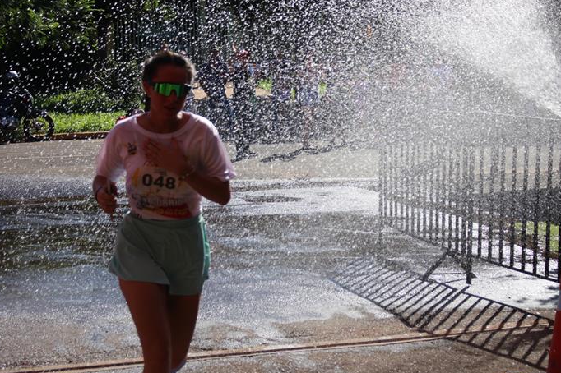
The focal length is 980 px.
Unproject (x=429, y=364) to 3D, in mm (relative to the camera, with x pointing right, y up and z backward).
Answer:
(828, -988, -5450)

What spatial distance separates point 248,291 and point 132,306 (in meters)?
3.19

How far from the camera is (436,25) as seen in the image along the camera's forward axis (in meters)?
23.8

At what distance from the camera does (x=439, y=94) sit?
22.5 meters

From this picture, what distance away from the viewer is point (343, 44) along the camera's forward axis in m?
30.6

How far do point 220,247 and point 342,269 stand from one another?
1.47m

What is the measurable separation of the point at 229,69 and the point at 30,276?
1130cm

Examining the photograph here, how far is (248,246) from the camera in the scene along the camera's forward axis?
9037 millimetres

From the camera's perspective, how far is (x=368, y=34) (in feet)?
99.8

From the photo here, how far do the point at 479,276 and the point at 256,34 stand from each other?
31353mm

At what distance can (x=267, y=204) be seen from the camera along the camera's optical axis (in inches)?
454

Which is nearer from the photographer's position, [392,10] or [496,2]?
[496,2]

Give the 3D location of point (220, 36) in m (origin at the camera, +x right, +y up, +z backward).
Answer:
(-2.47, 6.13, -40.04)

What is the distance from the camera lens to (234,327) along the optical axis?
624 cm

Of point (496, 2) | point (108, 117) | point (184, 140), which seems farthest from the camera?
point (108, 117)

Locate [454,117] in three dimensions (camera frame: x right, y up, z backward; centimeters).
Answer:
(142, 56, -800)

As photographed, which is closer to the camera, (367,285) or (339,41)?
(367,285)

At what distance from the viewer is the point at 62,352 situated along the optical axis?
568 centimetres

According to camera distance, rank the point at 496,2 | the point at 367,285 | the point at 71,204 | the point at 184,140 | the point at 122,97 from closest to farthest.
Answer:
the point at 184,140, the point at 367,285, the point at 71,204, the point at 496,2, the point at 122,97

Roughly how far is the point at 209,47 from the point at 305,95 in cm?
1930

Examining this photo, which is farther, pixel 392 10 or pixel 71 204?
pixel 392 10

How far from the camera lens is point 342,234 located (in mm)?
9574

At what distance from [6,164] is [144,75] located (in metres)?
12.9
